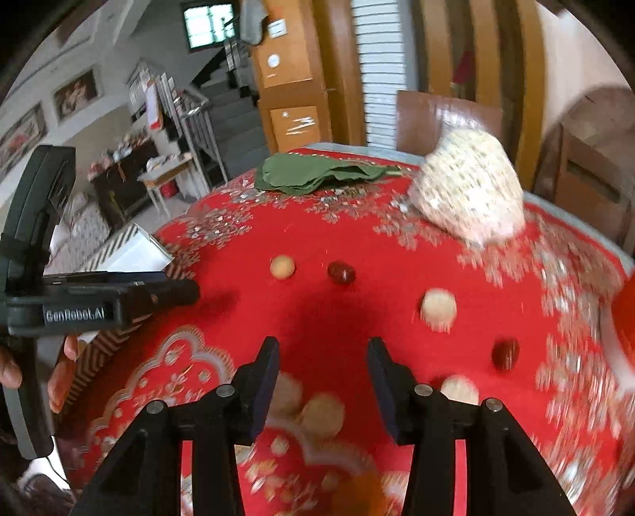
### Hey, which is nearer the camera, the spot at pixel (300,427) or the spot at pixel (443,203)?
The spot at pixel (300,427) is closer.

### Is the spot at pixel (252,193) in front of the spot at pixel (480,259), as seen from the camera?
No.

### In this picture, how far from the camera is the spot at pixel (482,101)? Give it in cm.
It's 50.5 centimeters away.

### Which is nearer to us in this shot, the spot at pixel (371,198) or the spot at pixel (247,120)?
Should be the spot at pixel (371,198).

